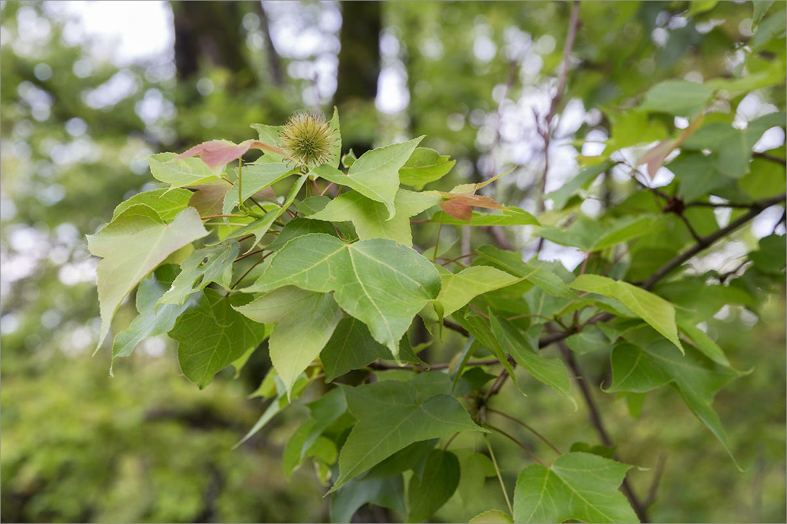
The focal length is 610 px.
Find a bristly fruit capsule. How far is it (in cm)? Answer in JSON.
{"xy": [307, 140], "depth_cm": 34.1}
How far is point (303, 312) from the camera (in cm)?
29.1
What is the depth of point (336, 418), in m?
0.43
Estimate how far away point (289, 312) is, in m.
0.29
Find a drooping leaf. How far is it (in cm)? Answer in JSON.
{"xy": [358, 280], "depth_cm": 27.6}
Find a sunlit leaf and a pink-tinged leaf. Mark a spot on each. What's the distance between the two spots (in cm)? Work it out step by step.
Sunlit leaf: at (136, 251), depth ≈ 28.4 cm
Pink-tinged leaf: at (225, 150), depth ≈ 30.4 cm
Difference in the image plane ≈ 6.2 cm
Depth difference = 30.4 - 28.4 = 2.0 cm
Total distance = √(difference in the image plane² + depth difference²) = √(6.2² + 2.0²) = 6.5 cm
